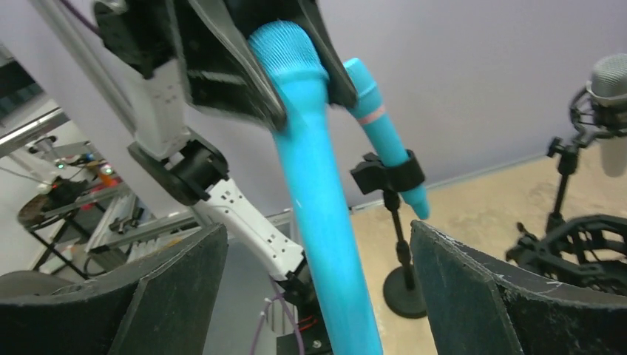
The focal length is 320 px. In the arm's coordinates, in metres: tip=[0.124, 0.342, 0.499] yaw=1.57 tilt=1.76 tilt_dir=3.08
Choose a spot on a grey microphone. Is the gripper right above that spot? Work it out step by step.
Grey microphone: at (606, 86)
Going straight down, the gripper lands at: (347, 318)
Gap right in the picture ≈ 0.318 m
Gap up in the picture ≈ 0.254 m
Picture right, in the arm's axes = (cos(yaw), sin(yaw)) = (cos(1.57), sin(1.57)) = (0.001, 1.000)
Picture up, in the arm's axes = (-sin(yaw), cos(yaw)) = (-1.000, 0.001)
Move = gap right × picture right + gap up × picture up = 0.318 × (0.001, 1.000) + 0.254 × (-1.000, 0.001) = (-0.254, 0.318) m
New position = tip + move = (0.124, 0.342) + (-0.254, 0.318) = (-0.130, 0.660) m
Distance to move = √((-0.254)² + 0.318²) = 0.407 m
Lined up (within 0.02 m)? 0.407 ≥ 0.02, so no
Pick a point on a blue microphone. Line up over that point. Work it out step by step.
Blue microphone: at (282, 44)
Going straight down, the gripper lands at: (347, 318)
Gap right in the picture ≈ -0.001 m
Gap up in the picture ≈ 0.089 m
Picture right, in the arm's axes = (cos(yaw), sin(yaw)) = (cos(1.57), sin(1.57)) = (0.001, 1.000)
Picture up, in the arm's axes = (-sin(yaw), cos(yaw)) = (-1.000, 0.001)
Move = gap right × picture right + gap up × picture up = -0.001 × (0.001, 1.000) + 0.089 × (-1.000, 0.001) = (-0.089, -0.001) m
New position = tip + move = (0.124, 0.342) + (-0.089, -0.001) = (0.035, 0.341) m
Distance to move = √((-0.089)² + (-0.001)²) = 0.089 m
Lined up before moving (within 0.02 m)? 0.089 ≥ 0.02, so no
